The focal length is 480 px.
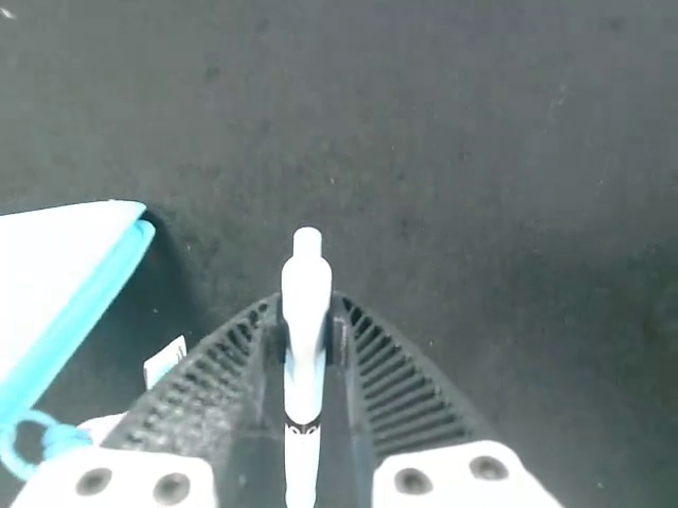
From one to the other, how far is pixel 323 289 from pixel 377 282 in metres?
0.145

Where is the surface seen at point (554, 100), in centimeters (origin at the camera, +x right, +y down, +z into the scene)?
(12.6, -9.4, 29.1)

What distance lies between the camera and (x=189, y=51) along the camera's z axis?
331 mm

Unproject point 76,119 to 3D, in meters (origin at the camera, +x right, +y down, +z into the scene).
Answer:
(-0.183, -0.092, 0.325)

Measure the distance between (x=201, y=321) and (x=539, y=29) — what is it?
0.277 metres

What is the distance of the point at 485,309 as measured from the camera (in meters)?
0.258

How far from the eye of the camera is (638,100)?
0.286 m

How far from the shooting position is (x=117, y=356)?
27.3 cm

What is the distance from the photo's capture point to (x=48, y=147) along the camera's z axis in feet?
1.053

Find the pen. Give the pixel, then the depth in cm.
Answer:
(304, 307), 12.6 cm

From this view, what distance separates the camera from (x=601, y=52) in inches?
11.71

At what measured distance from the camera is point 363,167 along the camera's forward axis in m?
0.293

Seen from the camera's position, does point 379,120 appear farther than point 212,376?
Yes

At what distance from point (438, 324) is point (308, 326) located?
5.69 inches

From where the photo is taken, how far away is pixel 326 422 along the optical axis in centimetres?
24.9

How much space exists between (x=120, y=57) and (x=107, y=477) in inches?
13.23

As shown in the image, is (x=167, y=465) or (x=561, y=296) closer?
(x=167, y=465)
